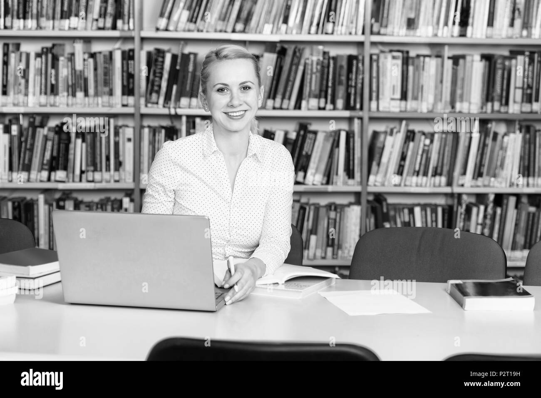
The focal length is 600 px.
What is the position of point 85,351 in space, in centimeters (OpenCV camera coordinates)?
(-32, 26, 103)

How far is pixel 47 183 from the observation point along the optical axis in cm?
304

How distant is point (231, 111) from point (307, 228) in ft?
4.59

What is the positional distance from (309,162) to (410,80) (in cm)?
66

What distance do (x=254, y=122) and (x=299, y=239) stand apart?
1.53 ft

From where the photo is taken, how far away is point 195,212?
71.9 inches

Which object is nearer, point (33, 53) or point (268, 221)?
point (268, 221)

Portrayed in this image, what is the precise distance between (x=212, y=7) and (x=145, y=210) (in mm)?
1540

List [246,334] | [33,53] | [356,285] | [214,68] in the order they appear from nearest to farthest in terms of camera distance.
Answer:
[246,334], [356,285], [214,68], [33,53]

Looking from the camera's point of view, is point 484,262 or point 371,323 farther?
point 484,262

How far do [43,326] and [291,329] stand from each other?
485 mm

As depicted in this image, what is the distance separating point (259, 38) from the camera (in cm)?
299

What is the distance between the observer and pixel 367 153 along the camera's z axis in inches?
123

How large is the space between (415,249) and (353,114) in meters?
1.33

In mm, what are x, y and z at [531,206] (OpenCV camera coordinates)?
(1397, 39, 3184)

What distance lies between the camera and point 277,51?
119 inches

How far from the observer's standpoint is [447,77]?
3033mm

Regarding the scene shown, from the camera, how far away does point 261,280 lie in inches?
57.7

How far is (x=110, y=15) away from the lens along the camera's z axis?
3.00 meters

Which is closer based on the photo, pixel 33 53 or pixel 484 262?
pixel 484 262

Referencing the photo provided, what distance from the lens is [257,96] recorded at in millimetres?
1912

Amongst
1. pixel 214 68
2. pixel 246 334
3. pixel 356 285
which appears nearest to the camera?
pixel 246 334

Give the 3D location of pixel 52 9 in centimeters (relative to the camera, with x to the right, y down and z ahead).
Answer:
(-109, -95, 297)
